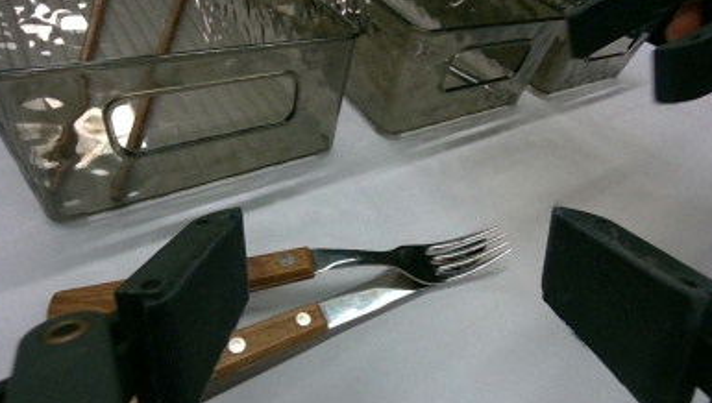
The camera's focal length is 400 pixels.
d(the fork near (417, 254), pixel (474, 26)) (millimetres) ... 141
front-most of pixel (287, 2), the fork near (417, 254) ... fork near (417, 254)
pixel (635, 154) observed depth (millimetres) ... 326
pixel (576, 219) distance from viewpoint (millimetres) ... 72
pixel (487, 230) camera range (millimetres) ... 231
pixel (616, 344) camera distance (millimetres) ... 66
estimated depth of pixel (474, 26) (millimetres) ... 237
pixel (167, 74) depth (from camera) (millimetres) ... 158
